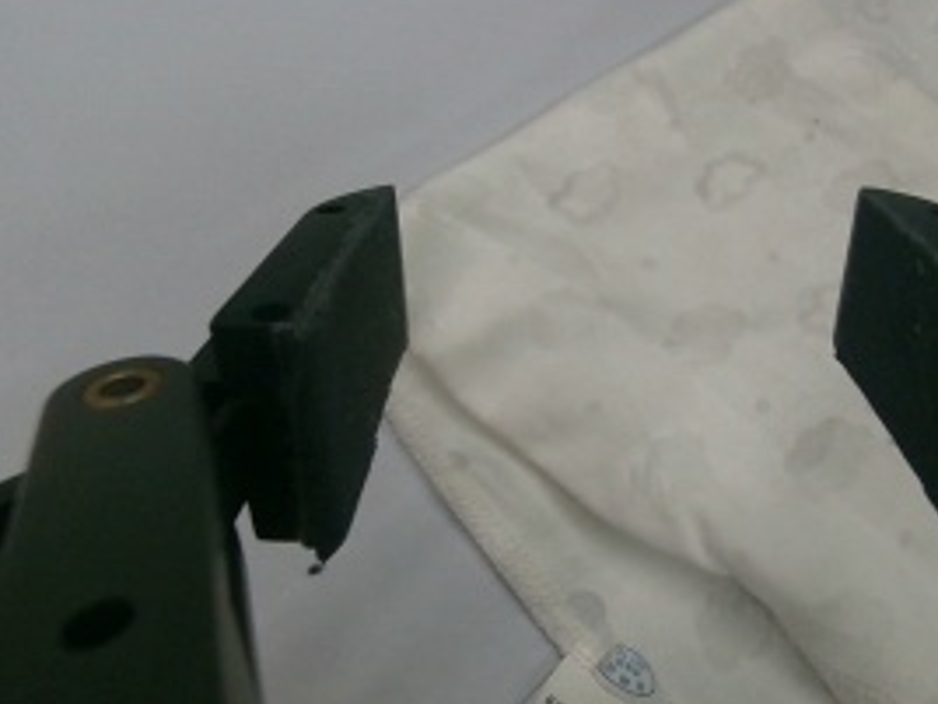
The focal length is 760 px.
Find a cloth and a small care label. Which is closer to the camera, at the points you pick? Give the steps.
Cloth: at (638, 429), depth ≈ 16.4 cm
Small care label: at (593, 702), depth ≈ 14.2 cm
Depths: 14.2 < 16.4
Closer to the camera: small care label
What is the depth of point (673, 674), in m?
0.15
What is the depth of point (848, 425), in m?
0.17
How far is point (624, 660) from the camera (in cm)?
14.6
